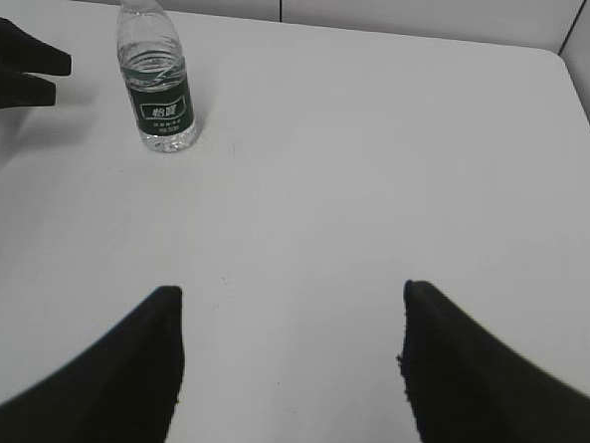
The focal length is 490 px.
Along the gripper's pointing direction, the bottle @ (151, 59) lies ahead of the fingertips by 34.4 cm.
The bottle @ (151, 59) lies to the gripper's left.
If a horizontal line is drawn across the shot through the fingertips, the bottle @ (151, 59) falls above it.
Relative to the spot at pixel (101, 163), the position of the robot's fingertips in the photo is lower.
